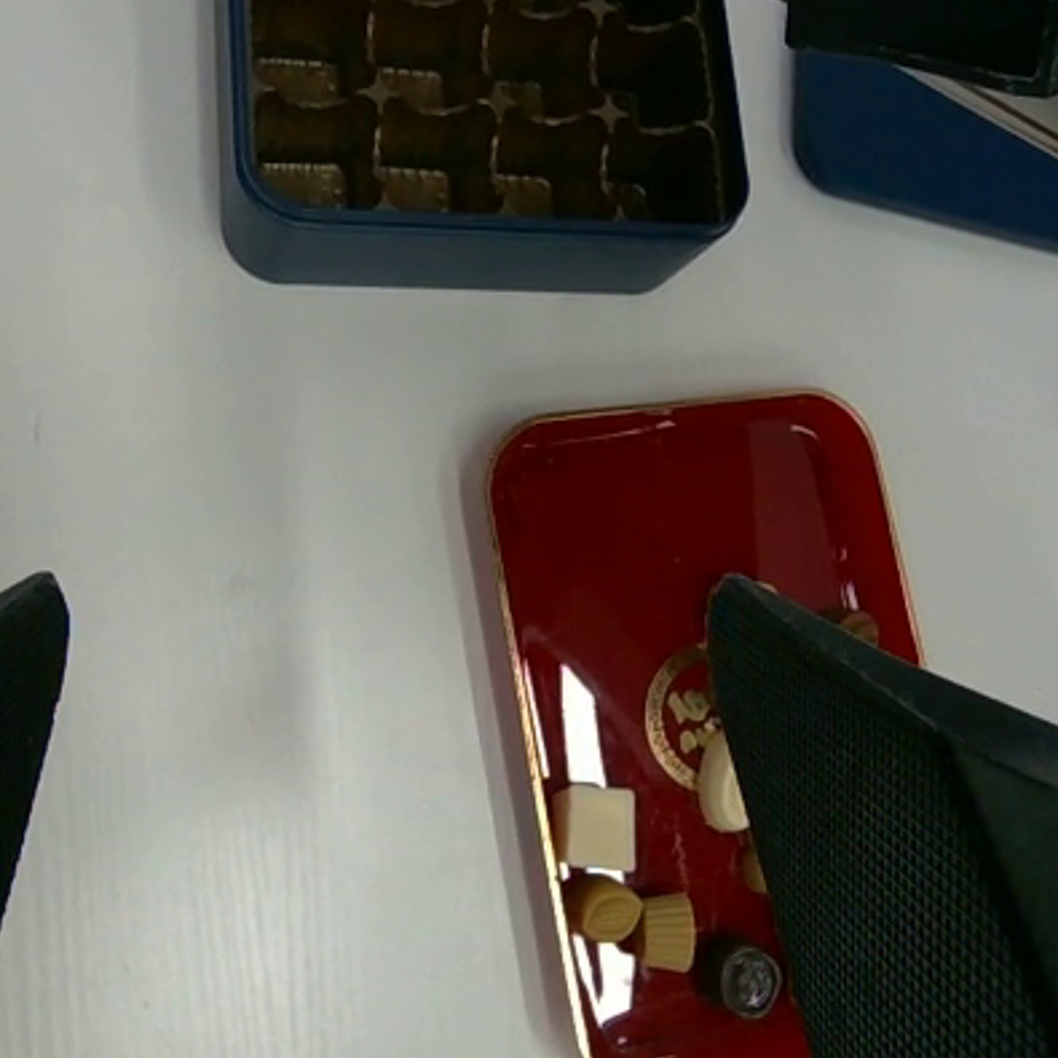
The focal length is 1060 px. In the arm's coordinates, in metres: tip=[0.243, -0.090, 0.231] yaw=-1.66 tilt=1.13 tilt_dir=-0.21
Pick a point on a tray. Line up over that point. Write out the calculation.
Tray: at (625, 512)
Going straight down, the gripper lands at: (231, 684)
Error right in the picture ≈ 0.145 m
Error up in the picture ≈ 0.066 m
Picture right, in the arm's axes = (cos(yaw), sin(yaw)) = (cos(-1.66), sin(-1.66)) = (-0.089, -0.996)
Picture up, in the arm's axes = (-sin(yaw), cos(yaw)) = (0.996, -0.089)
Move = error right × picture right + error up × picture up = 0.145 × (-0.089, -0.996) + 0.066 × (0.996, -0.089) = (0.053, -0.150) m
Target = tip + move = (0.243, -0.090) + (0.053, -0.150) = (0.296, -0.240) m
Length of the move = √(0.053² + (-0.150)²) = 0.159 m
Lined up before the move (within 0.02 m)? 0.159 ≥ 0.02, so no
